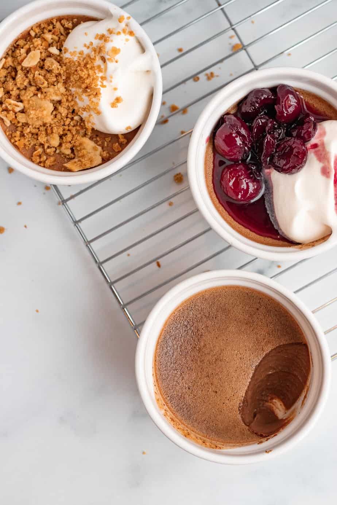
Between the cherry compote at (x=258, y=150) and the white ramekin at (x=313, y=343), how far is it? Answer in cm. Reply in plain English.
The distance from the white ramekin at (x=313, y=343) to the cherry compote at (x=258, y=150) is 9.3 cm.
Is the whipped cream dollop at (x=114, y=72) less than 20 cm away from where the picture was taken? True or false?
false
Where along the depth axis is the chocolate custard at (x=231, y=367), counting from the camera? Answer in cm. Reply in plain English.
In camera coordinates, the chocolate custard at (x=231, y=367) has a depth of 34.0 cm.
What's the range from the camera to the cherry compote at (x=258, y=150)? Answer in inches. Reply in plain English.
The distance between the lens and the cherry compote at (x=258, y=150) is 13.0 in.
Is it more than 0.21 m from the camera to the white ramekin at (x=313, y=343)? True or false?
true
